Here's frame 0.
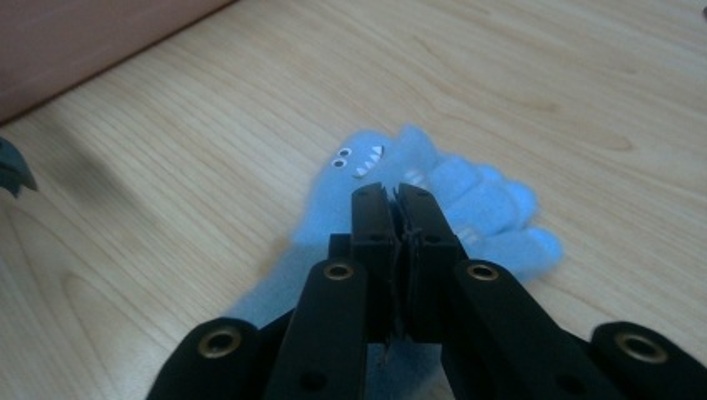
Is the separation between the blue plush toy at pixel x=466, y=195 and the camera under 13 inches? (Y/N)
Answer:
Y.
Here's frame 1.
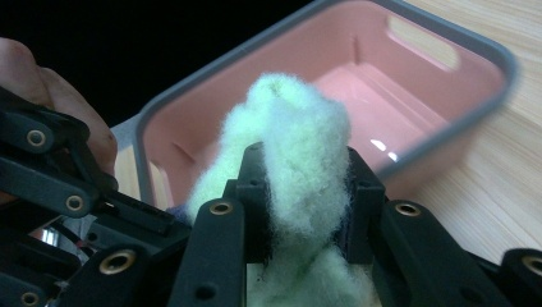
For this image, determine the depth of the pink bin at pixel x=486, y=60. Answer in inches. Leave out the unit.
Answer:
7.4
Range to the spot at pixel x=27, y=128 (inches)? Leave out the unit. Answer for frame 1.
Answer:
2.8
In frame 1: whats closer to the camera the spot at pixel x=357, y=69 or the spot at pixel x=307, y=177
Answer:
spot at pixel x=307, y=177
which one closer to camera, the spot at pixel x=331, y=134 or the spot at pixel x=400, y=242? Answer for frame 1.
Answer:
spot at pixel x=400, y=242
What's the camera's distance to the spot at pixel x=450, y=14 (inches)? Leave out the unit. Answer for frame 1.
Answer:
13.0
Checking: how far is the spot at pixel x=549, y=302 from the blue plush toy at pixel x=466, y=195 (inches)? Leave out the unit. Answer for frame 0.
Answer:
2.1
